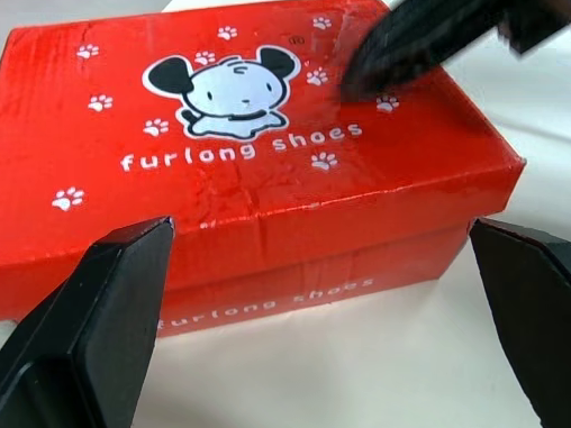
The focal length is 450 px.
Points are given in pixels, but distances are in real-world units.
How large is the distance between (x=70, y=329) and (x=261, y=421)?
144 mm

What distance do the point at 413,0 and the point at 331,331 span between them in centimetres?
14.9

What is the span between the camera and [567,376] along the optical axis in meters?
0.069

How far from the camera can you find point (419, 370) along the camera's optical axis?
20.1cm

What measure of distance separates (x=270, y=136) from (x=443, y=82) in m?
0.087

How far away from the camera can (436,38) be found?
16.8 centimetres

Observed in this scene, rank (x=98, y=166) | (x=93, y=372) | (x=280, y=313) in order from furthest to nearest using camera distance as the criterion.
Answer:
(x=280, y=313) > (x=98, y=166) > (x=93, y=372)

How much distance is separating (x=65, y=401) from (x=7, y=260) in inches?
3.59

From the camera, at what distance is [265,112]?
0.189 metres

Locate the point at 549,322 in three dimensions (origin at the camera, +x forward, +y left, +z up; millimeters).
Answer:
(74, -45, -18)

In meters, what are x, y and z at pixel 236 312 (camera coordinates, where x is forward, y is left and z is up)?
(0.205, 0.022, -0.046)

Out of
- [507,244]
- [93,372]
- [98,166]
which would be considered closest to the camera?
[93,372]

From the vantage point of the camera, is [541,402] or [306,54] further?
[306,54]

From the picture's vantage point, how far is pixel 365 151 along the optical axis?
0.571 feet

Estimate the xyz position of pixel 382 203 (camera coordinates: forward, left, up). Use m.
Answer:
(0.165, -0.036, 0.004)

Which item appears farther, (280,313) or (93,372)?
(280,313)

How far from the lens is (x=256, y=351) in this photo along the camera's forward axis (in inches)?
8.05

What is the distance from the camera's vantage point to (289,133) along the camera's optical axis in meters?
0.180

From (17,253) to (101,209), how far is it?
0.028 m

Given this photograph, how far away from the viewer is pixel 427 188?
16.5 cm

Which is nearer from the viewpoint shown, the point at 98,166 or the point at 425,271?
the point at 98,166

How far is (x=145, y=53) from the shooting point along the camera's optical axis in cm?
21.5

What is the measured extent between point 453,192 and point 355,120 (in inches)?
1.95
